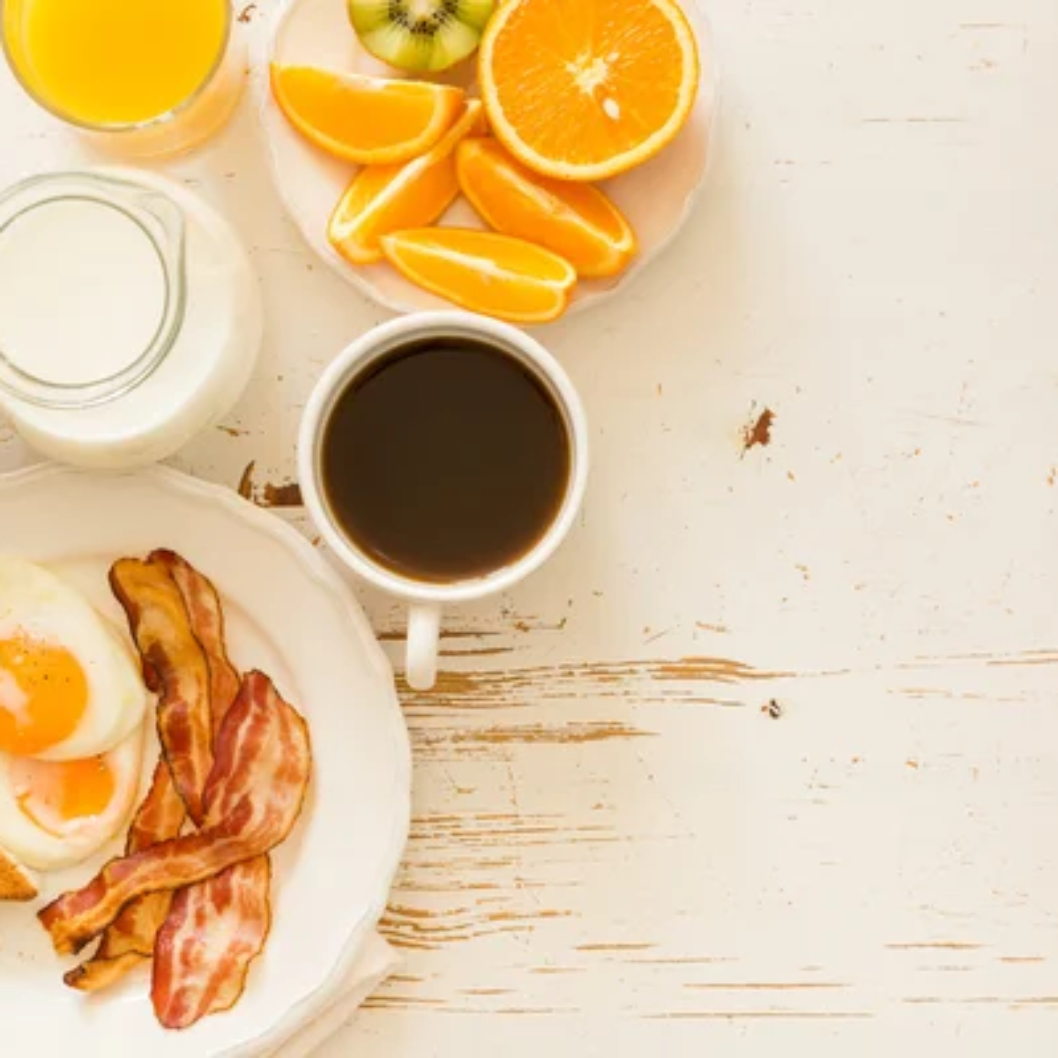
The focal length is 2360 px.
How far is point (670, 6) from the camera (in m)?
0.754
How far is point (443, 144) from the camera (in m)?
0.764
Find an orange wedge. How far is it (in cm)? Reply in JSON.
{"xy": [366, 112], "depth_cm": 76.1}
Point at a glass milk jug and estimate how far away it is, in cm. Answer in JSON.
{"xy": [93, 321], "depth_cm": 72.8}
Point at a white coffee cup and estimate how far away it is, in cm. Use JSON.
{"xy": [371, 567], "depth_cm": 74.0}
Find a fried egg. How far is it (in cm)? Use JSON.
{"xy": [33, 662], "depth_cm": 76.7}
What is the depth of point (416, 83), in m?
0.764
